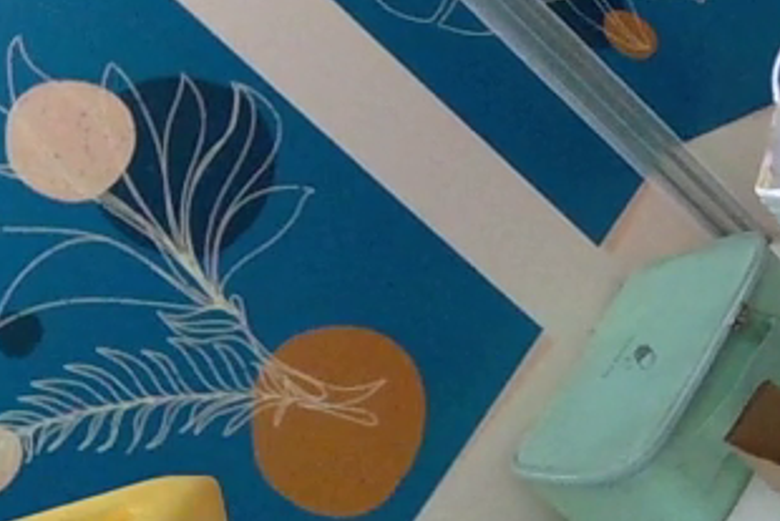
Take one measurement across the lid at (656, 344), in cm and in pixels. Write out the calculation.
Actual size ≈ 25.4 cm
Endpoints: (568, 482), (724, 239)
Apparent size = √((724 - 568)² + (482 - 239)²) = 289 px
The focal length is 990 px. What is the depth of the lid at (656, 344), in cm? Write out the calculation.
Distance = focal length × actual size / apparent size = 990 × 25.4 / 289 = 87.0 cm
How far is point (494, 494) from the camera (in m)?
0.903
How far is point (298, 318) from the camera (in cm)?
86.1
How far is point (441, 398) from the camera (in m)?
0.902
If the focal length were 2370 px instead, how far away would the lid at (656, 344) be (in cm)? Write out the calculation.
Distance = focal length × actual size / apparent size = 2370 × 25.4 / 289 = 208.3 cm
